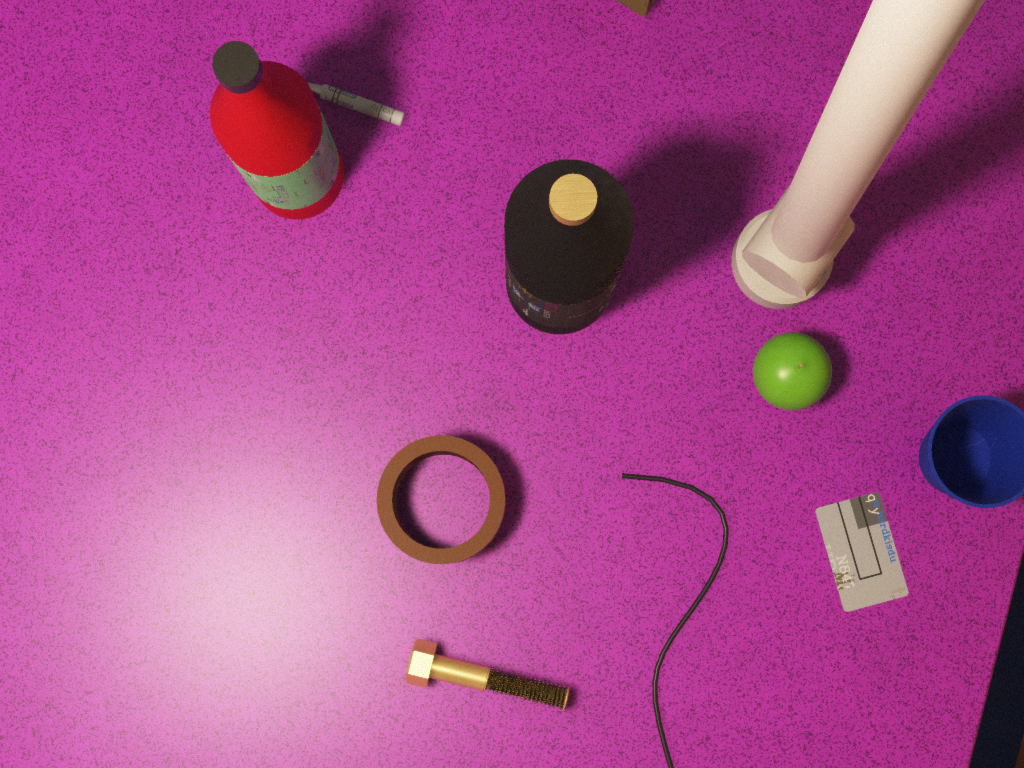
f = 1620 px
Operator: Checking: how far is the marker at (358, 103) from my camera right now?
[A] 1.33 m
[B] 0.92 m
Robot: A
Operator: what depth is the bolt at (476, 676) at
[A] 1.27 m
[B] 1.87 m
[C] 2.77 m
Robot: A
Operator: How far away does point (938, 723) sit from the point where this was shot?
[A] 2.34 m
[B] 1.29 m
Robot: B
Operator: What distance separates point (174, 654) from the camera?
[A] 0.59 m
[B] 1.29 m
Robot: B
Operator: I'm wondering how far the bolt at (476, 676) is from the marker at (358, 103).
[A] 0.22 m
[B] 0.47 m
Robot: B
